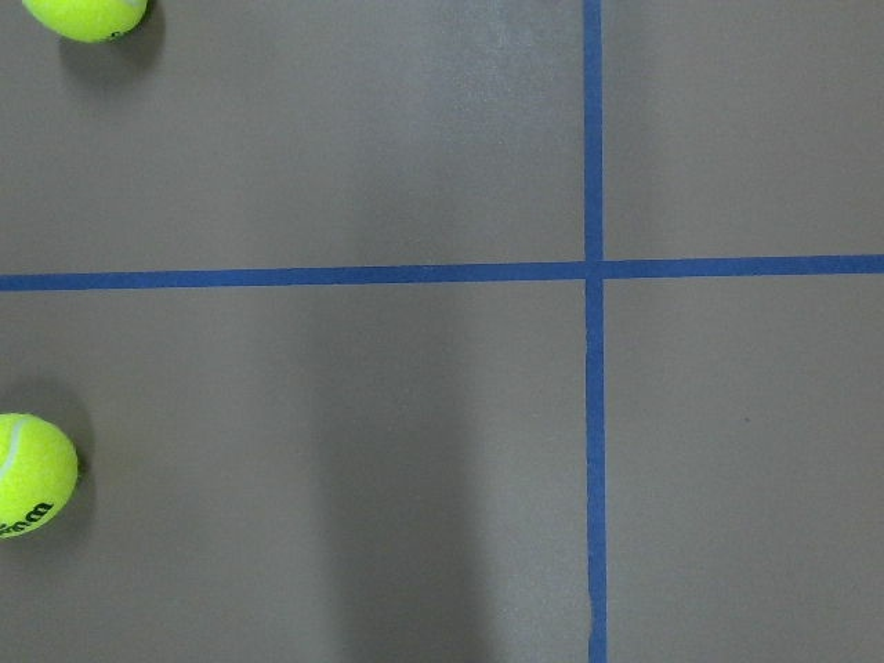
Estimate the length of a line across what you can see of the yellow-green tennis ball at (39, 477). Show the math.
True span ≈ 5.9 cm
Edges: (39, 419), (39, 526)
Apparent span = 526 - 419 = 107 px
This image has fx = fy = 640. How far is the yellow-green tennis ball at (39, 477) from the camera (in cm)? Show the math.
Depth = focal length × true span / apparent span = 640 × 5.9 / 107 = 35.3 cm
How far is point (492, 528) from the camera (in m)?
0.368
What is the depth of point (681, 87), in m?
0.357
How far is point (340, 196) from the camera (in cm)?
37.7
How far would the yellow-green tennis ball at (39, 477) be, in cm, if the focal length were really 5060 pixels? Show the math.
Depth = focal length × true span / apparent span = 5060 × 5.9 / 107 = 279.0 cm
